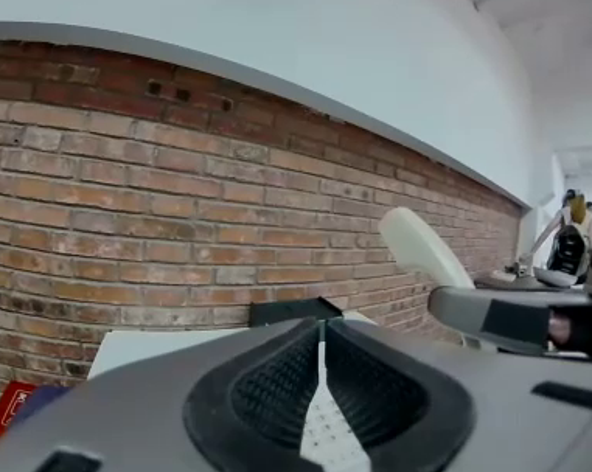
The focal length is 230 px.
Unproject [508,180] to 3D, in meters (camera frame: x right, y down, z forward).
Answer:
(1.601, -0.374, 1.326)

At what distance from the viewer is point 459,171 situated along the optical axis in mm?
1071

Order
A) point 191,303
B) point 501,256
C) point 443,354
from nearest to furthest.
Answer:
point 443,354
point 191,303
point 501,256

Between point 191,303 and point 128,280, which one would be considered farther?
point 191,303

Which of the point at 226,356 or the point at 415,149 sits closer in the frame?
the point at 226,356

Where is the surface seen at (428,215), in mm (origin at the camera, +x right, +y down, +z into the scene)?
(654, -92, 1053)

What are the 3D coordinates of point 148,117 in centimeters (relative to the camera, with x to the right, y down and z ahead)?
(-38.4, -28.9, 50.6)

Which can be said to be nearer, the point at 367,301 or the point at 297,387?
the point at 297,387

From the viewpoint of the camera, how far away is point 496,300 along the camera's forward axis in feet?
0.334

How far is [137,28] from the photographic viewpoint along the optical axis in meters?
0.337

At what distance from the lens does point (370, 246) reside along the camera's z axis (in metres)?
0.895

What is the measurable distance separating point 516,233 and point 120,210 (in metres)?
3.189

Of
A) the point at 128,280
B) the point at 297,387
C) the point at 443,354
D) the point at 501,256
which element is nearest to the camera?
the point at 443,354

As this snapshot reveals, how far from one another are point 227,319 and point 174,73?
2.301 feet

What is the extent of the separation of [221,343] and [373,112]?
29.35 inches

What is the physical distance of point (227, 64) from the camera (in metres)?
0.458

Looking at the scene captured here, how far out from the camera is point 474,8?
0.971 metres

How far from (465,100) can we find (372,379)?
1.413m

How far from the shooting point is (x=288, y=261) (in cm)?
74.4

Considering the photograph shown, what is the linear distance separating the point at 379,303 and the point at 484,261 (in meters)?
1.214

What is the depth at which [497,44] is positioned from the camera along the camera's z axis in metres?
1.195

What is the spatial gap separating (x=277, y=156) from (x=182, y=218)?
320mm

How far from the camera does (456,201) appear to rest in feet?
3.864
